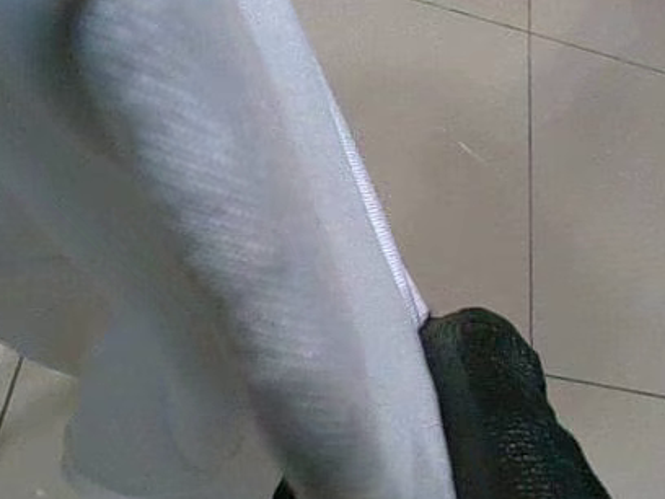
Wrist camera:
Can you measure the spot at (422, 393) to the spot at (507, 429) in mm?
~10 millimeters

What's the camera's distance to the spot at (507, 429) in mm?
~63 millimeters

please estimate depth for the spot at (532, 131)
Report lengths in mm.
~917 millimeters

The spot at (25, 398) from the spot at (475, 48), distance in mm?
~737 millimeters

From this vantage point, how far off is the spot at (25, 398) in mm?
~652 millimeters

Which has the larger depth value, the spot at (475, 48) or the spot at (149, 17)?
The spot at (475, 48)

